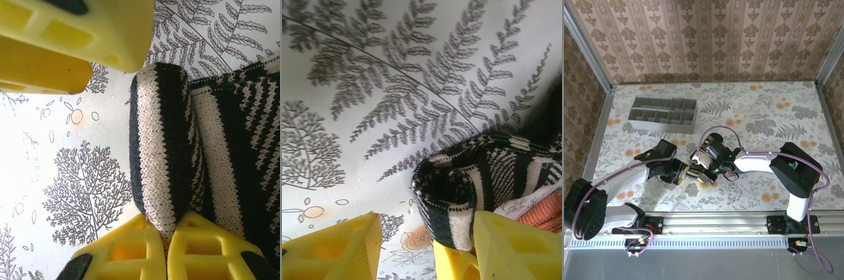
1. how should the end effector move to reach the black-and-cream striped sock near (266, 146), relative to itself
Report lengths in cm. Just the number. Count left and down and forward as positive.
-3.9, -3.3, 0.8
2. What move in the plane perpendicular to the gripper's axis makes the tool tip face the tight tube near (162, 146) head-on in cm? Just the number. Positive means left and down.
0.2, -3.6
